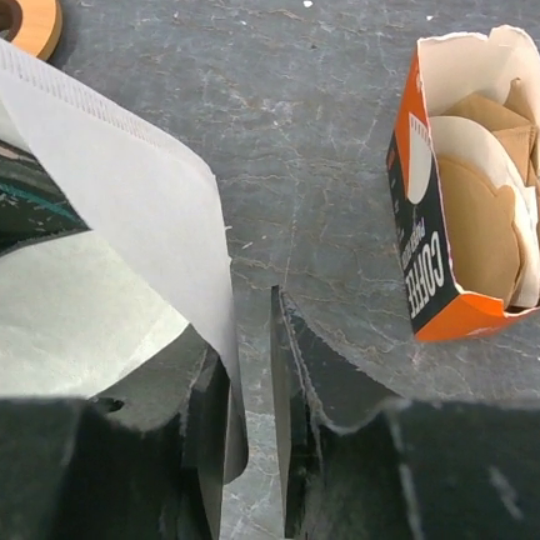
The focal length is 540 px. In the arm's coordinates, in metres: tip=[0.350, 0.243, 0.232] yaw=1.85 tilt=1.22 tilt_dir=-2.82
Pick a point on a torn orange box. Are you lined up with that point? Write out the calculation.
Torn orange box: pixel (481, 68)
Going straight down, the gripper lands at: (296, 374)
Error right in the picture ≈ 0.112 m
Error up in the picture ≈ 0.154 m
Picture right, in the arm's axes = (cos(yaw), sin(yaw)) = (cos(1.85), sin(1.85)) = (-0.276, 0.961)
Picture up, in the arm's axes = (-sin(yaw), cos(yaw)) = (-0.961, -0.276)
Move = error right × picture right + error up × picture up = 0.112 × (-0.276, 0.961) + 0.154 × (-0.961, -0.276) = (-0.179, 0.065) m
New position = tip + move = (0.350, 0.243) + (-0.179, 0.065) = (0.171, 0.308) m
Distance to move = √((-0.179)² + 0.065²) = 0.190 m
Lined up (within 0.02 m)? 0.190 ≥ 0.02, so no
